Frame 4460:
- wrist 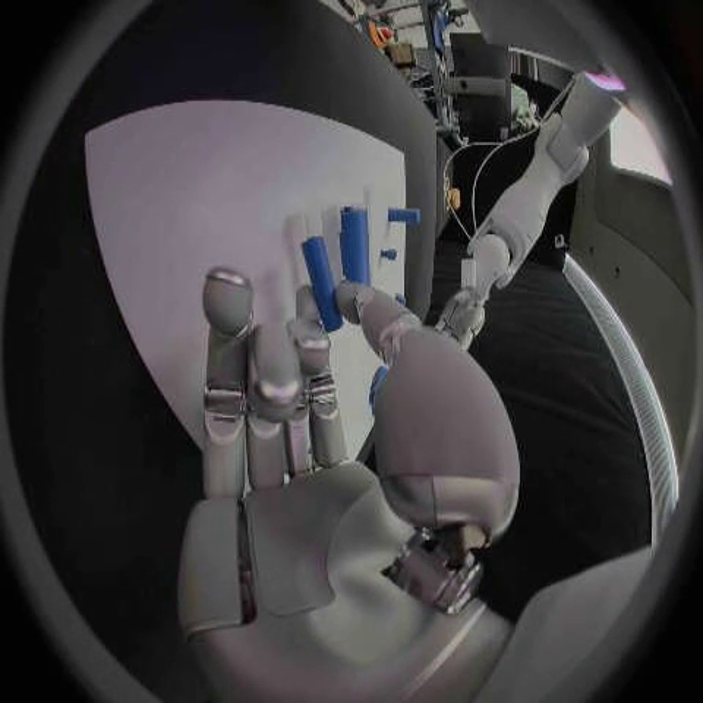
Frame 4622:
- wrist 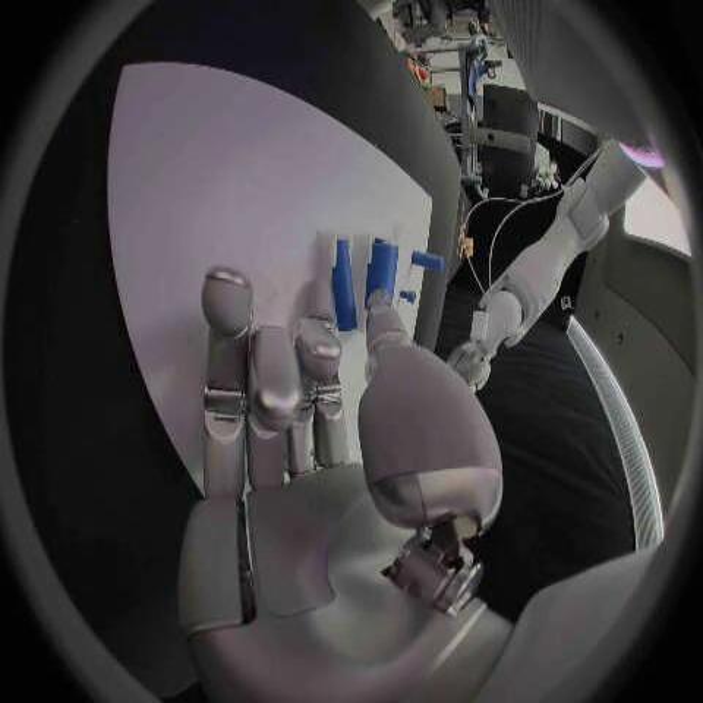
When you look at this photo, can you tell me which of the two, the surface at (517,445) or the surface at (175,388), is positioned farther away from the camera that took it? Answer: surface at (517,445)
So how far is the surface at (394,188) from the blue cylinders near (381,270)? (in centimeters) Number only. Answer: 9.6
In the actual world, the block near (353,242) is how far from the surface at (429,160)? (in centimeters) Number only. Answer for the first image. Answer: 46.9
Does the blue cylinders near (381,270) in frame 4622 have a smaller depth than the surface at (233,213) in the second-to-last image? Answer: nope
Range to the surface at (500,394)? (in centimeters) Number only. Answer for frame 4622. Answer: 118.4
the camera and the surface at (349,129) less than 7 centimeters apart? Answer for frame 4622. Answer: nope
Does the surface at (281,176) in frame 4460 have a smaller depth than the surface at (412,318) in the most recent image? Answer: yep
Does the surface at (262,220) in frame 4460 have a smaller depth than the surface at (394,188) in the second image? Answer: yep
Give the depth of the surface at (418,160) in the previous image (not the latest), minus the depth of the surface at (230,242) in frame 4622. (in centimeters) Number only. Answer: 25.2
